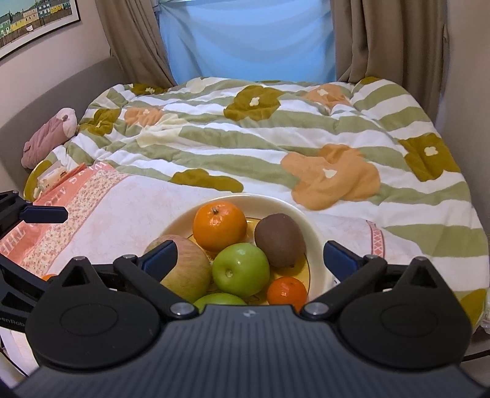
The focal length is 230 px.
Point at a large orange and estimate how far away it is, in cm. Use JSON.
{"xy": [220, 226], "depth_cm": 23.4}
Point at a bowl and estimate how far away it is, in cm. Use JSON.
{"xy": [315, 242], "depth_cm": 22.3}
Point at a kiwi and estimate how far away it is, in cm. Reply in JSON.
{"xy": [280, 240], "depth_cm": 22.3}
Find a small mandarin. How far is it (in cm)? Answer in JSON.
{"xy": [286, 290], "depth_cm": 18.5}
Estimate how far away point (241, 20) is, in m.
1.112
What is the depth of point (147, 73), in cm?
139.5
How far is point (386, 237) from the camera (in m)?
0.244
